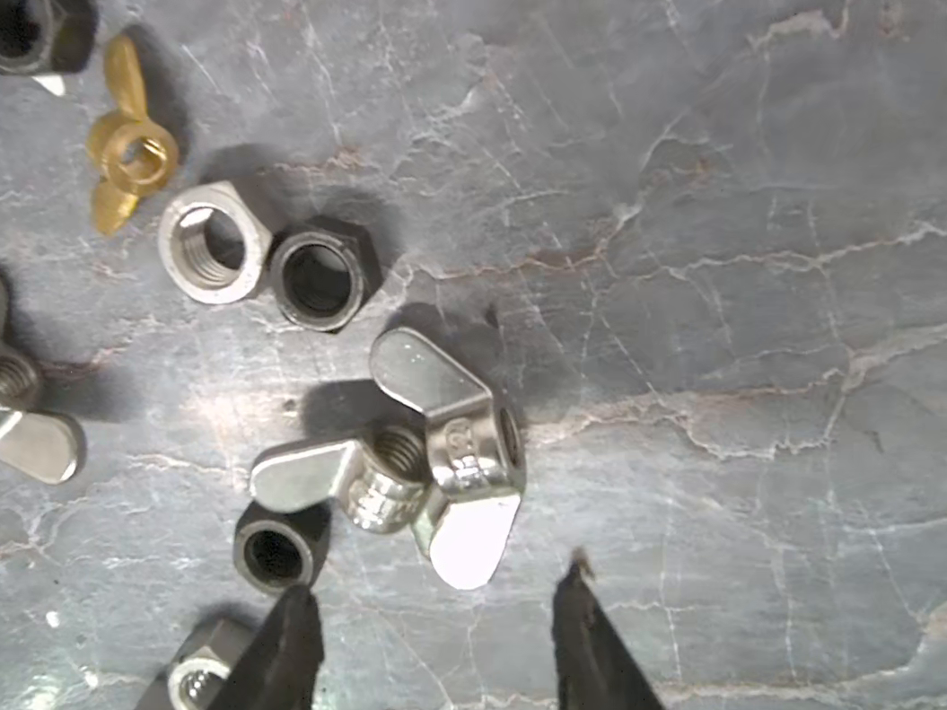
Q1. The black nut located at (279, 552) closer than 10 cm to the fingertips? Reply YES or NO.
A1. YES

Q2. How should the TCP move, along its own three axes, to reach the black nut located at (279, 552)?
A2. 3.6 cm to the left; 3.9 cm down; 4.5 cm forward

